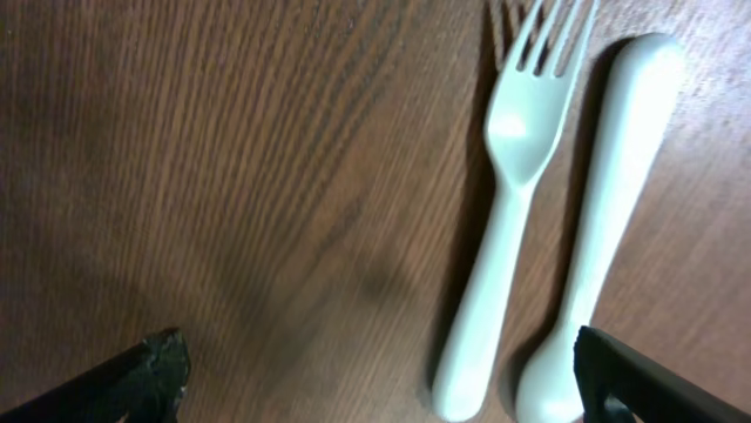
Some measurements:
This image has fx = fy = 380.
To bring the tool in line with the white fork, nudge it right.
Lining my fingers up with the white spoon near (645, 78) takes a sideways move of 8.3 cm right.
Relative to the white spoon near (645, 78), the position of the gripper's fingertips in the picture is lower.
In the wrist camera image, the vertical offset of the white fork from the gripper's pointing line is 5.3 cm up.
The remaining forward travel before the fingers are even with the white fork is 5.0 cm.
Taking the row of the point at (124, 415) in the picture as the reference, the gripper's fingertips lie above it.
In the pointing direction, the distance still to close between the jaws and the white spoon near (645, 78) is 5.0 cm.
